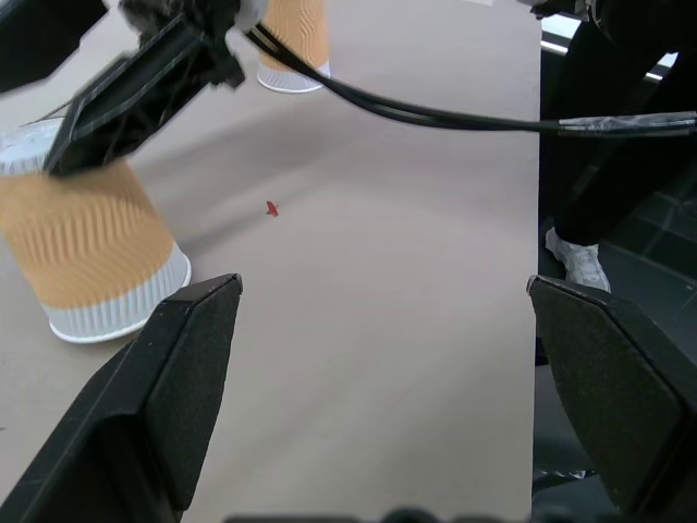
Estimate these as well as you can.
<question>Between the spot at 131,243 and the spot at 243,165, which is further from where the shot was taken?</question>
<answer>That's the spot at 243,165.</answer>
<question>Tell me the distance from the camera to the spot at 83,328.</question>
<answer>Its depth is about 19.9 cm.</answer>
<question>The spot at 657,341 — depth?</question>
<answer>6.7 cm or so.</answer>
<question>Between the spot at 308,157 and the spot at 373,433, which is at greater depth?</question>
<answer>The spot at 308,157 lies farther out.</answer>
